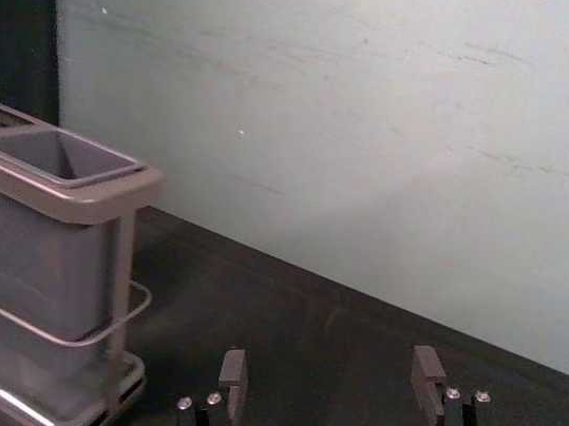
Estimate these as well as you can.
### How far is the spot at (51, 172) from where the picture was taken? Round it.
Roughly 9 in.

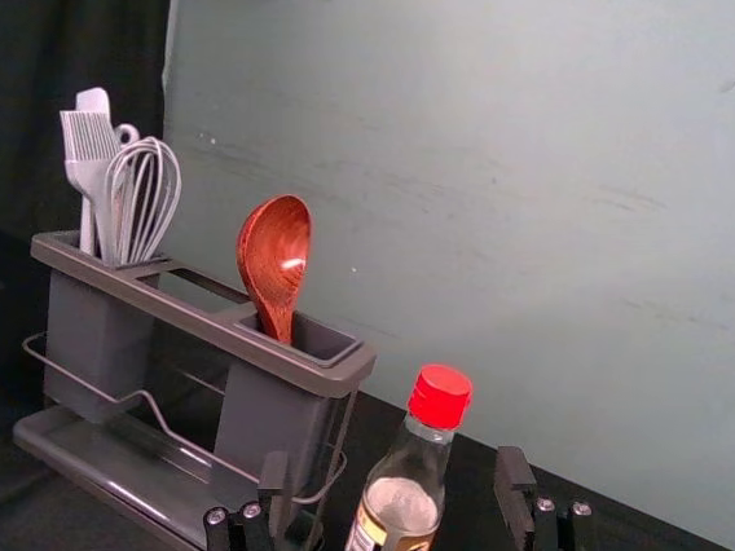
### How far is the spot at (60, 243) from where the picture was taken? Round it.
Roughly 13 in.

